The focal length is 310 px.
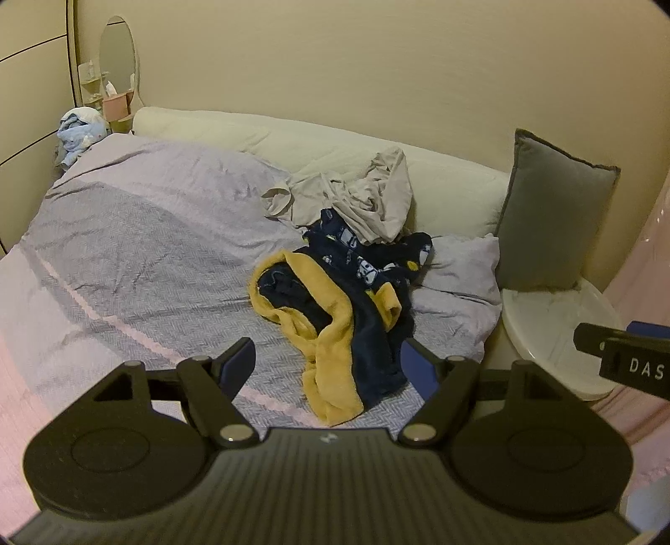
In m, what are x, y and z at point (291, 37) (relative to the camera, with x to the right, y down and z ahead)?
(-0.137, -0.763, 0.749)

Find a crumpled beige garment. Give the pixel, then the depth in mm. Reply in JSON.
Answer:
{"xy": [356, 201], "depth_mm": 709}

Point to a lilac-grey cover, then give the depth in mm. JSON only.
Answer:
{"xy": [138, 252], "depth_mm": 642}

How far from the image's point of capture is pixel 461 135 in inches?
30.65

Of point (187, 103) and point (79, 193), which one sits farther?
point (187, 103)

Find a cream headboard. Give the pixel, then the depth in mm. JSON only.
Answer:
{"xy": [452, 193], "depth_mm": 757}

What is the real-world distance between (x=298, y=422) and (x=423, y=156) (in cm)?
72.6

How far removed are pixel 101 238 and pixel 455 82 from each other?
3.411ft

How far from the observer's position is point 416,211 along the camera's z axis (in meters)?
0.792

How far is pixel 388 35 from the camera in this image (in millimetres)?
669

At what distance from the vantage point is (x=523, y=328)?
0.684 meters

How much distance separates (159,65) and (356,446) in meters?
1.479

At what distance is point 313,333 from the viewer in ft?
1.985

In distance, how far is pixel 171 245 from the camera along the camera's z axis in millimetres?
671

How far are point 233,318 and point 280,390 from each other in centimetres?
19.3

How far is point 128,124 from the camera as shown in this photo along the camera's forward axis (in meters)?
1.051

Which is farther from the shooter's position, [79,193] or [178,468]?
[79,193]

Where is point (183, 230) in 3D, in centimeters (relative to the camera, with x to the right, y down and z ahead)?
(-37.1, -12.4, 69.2)

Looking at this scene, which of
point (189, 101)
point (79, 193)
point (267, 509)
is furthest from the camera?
point (189, 101)

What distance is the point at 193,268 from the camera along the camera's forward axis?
67.7cm
